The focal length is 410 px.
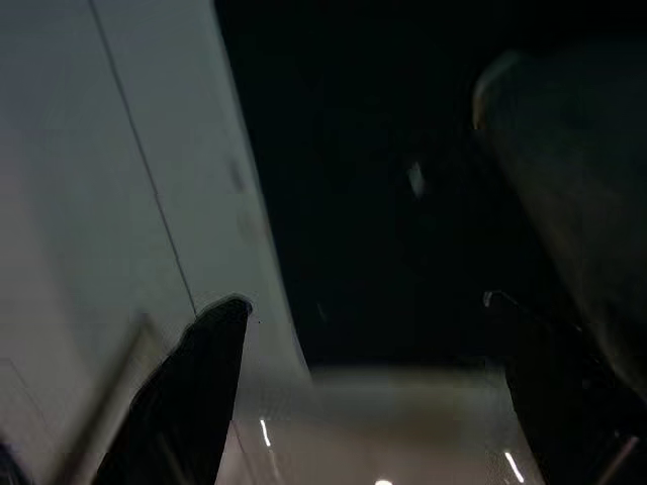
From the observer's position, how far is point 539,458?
0.260ft

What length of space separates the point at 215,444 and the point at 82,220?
930mm

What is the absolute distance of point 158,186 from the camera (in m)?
0.80

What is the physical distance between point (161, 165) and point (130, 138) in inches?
2.82

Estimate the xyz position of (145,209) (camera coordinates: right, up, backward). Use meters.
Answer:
(-0.370, 0.064, -0.832)

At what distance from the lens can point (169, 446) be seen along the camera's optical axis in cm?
6.6

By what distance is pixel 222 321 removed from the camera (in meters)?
0.09

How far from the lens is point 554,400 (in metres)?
0.08

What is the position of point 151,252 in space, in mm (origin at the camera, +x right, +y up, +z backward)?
(-374, -23, -872)

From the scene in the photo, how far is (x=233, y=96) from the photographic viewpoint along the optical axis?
664mm

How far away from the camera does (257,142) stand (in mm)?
686

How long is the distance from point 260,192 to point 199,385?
0.69 metres

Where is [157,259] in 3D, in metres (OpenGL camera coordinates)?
(-0.363, -0.039, -0.877)

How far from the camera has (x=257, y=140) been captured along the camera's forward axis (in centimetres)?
68.4

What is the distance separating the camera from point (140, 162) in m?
0.79
